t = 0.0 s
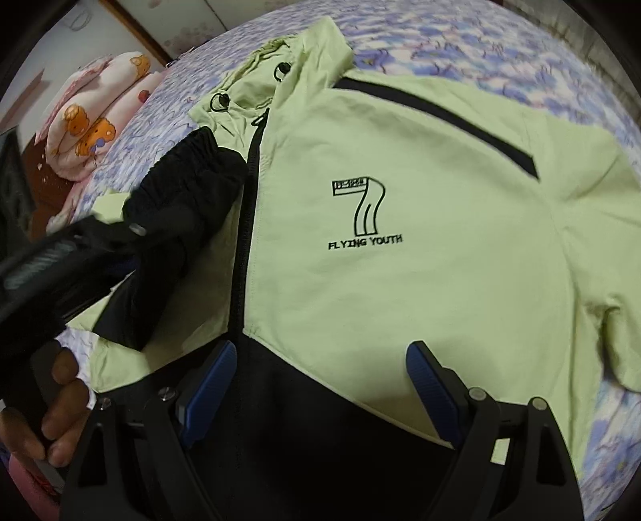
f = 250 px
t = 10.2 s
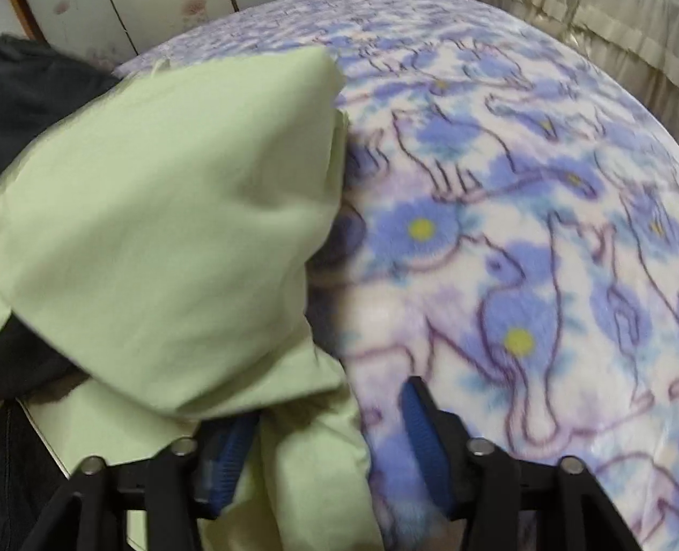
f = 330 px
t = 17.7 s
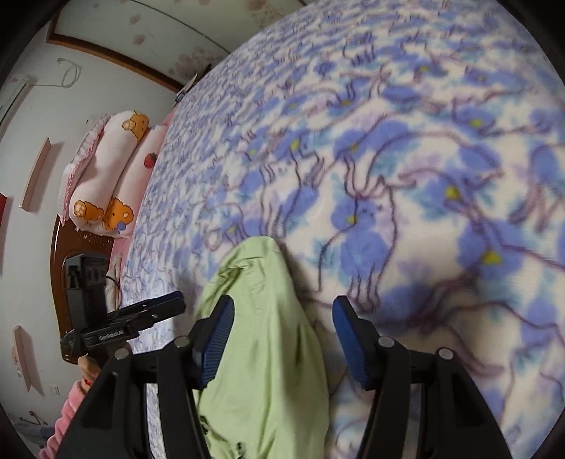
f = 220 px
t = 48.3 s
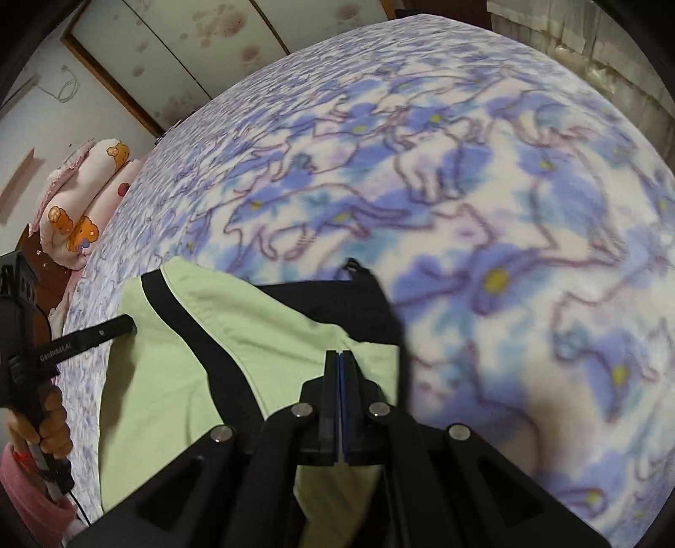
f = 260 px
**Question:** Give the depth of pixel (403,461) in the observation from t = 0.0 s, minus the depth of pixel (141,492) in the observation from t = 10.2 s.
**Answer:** 5.7 cm

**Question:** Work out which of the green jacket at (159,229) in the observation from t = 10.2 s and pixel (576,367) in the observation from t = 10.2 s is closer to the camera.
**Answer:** The green jacket at (159,229) in the observation from t = 10.2 s

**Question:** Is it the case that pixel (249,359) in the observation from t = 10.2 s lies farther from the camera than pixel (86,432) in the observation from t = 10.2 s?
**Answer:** No

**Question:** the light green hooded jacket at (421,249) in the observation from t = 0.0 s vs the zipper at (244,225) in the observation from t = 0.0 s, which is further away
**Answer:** The zipper

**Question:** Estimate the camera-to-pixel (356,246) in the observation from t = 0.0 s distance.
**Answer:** 16.4 cm

